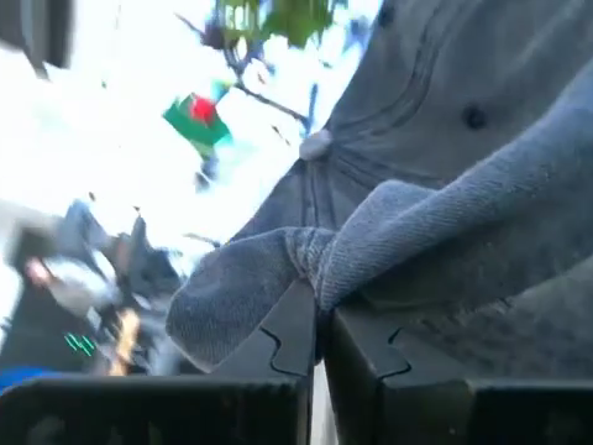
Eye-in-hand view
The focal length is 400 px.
What's the distance from my viewpoint to the spot at x=143, y=427? Answer: 0.035 m
What's the distance from my viewpoint to the spot at x=347, y=420? Answer: 0.080 m
What's the distance from my viewpoint to the spot at x=235, y=329? Answer: 0.115 m
